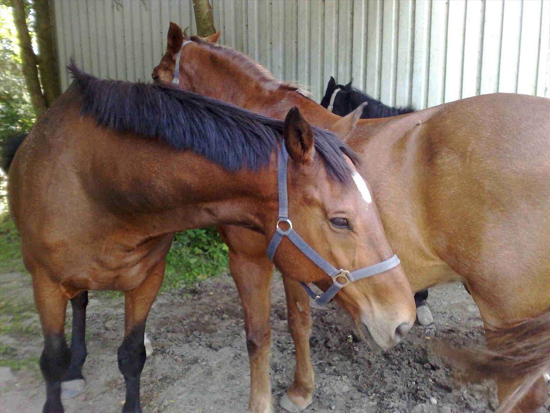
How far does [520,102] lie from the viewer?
6.51ft

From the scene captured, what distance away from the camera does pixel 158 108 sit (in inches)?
70.3

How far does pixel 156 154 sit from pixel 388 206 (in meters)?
1.15

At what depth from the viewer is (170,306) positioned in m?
4.21

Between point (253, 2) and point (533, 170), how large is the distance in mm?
5070

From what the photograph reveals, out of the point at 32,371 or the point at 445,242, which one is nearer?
the point at 445,242

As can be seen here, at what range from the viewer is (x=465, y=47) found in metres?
4.82

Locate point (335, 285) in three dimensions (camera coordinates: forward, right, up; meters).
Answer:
(1.67, 0.24, -0.31)

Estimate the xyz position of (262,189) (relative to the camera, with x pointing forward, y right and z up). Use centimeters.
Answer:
(168, -5, 7)

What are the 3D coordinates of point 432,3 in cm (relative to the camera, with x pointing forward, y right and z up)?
(489, 182, 233)

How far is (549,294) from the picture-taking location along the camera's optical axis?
5.97 ft

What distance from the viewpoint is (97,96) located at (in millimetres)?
1917

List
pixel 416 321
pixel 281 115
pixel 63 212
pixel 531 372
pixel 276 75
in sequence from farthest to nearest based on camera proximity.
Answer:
pixel 276 75 → pixel 416 321 → pixel 281 115 → pixel 63 212 → pixel 531 372

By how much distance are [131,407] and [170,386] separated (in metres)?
0.40

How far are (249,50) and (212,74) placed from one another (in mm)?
3324

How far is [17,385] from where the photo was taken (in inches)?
114

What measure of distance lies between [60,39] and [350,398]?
7735 millimetres

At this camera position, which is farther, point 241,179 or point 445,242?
point 445,242

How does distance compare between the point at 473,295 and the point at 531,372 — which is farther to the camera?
the point at 473,295

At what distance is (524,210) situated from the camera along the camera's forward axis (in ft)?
5.96

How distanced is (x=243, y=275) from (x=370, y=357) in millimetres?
1289

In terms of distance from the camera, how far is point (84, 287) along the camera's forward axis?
2221 millimetres

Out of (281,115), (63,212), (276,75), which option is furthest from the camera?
(276,75)
